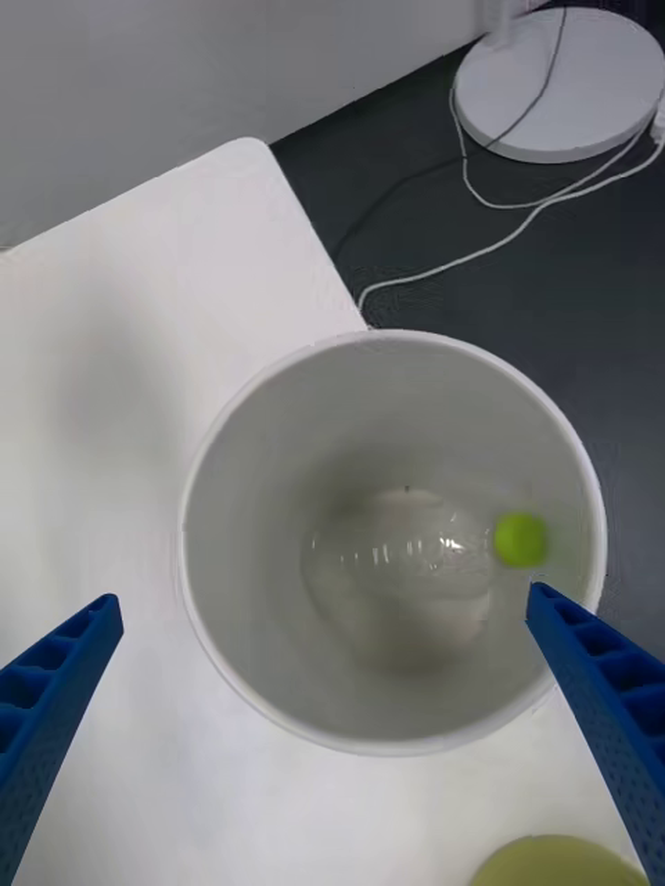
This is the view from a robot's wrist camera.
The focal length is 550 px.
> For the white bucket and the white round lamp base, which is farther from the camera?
the white round lamp base
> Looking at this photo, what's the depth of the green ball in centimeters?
31.2 centimeters
